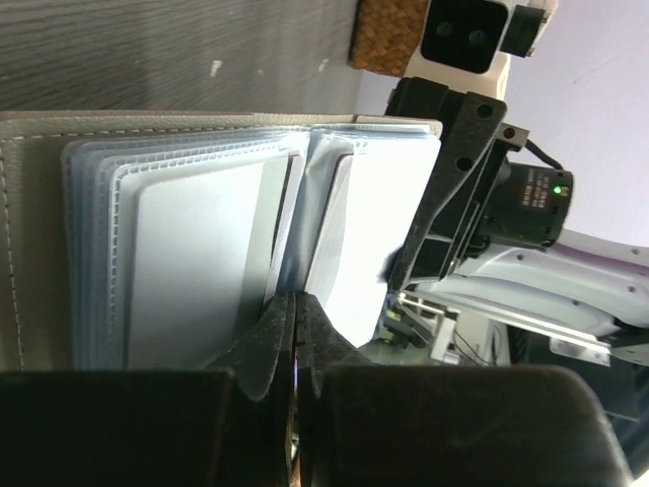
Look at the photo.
Report the depth value at the spot at pixel (262, 191). Tell me briefly.
11.4 cm.

Report the depth value at the spot at pixel (299, 337). Tell me briefly.
10.0 cm from the camera.

In the actual world, the spot at pixel (262, 191) is how far from the spot at pixel (641, 100)? Tell me briefly.
My estimate is 73.2 cm.

Between the spot at pixel (605, 51) and the spot at pixel (483, 310), which is at greater depth? Tell me briefly.
The spot at pixel (483, 310) is the more distant one.

camera to the spot at pixel (474, 161) distance pls
Tell me briefly.
I'd estimate 21.9 cm.

How far does the spot at pixel (225, 24) lie from the point of view of this shot? Tell me briefly.
About 20.6 cm.

Estimate how far from the lens the spot at pixel (641, 100) is. Tell me briefly.
It's 64.4 cm away.

Calculate the distance from the spot at pixel (225, 24) to the spot at pixel (605, 51). Tell me briefly.
About 62.5 cm.

